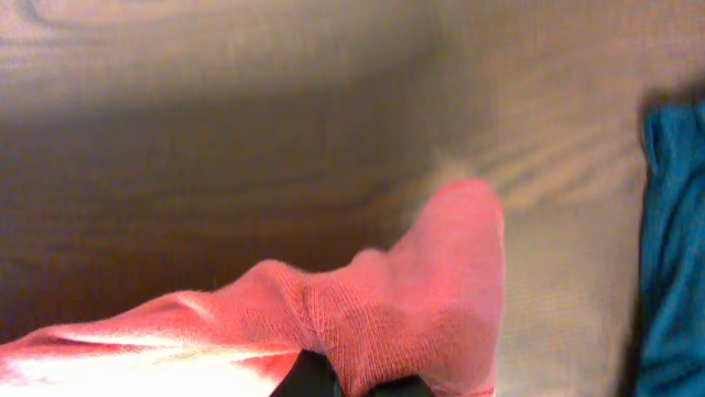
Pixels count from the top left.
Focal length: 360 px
does the camera sit more than 0.21 m from the surface at 143,249
(yes/no) Answer: yes
please estimate depth for the surface at 291,67
I need it in meters. Answer in a sentence. Answer: Looking through the camera, the surface at 291,67 is about 0.315 m away.
Work out how far the surface at 247,96 is from the camera's viewpoint. I need it in meters. Answer in a sentence. Answer: The z-distance from the camera to the surface at 247,96 is 0.319 m.
Range to the surface at 387,34? I need it in meters. Answer in a sentence. Answer: The range from the camera to the surface at 387,34 is 0.307 m.
Depth reading at the surface at 364,192? I need it in meters. Answer in a sentence. Answer: The range from the camera to the surface at 364,192 is 0.313 m.
depth of the surface at 565,148
I need it in meters. Answer in a sentence. Answer: The estimated depth of the surface at 565,148 from the camera is 0.297 m.
So is the surface at 446,36 further from the camera than 0.2 m, would you say? (yes/no) Answer: yes
